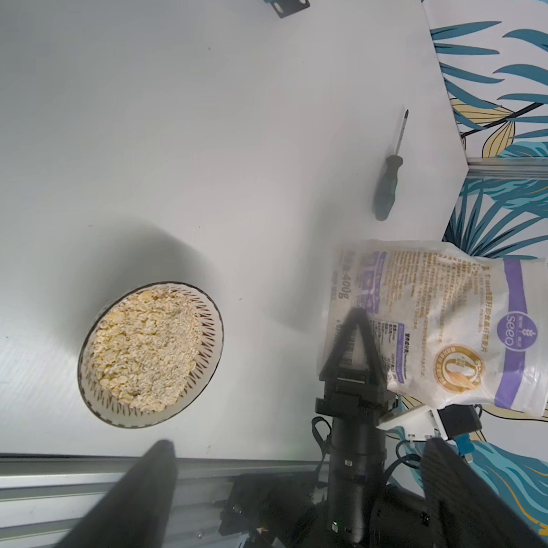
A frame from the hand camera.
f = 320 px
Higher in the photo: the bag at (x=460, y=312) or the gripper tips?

The bag at (x=460, y=312).

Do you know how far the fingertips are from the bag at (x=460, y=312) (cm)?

24.2 cm.

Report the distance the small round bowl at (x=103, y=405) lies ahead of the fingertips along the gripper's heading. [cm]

11.2 cm.

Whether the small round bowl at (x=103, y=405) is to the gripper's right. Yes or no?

No.

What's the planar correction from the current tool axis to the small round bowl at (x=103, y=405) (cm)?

Left 14.6 cm, then down 10.8 cm.

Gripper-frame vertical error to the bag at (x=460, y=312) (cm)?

Down 7.5 cm.

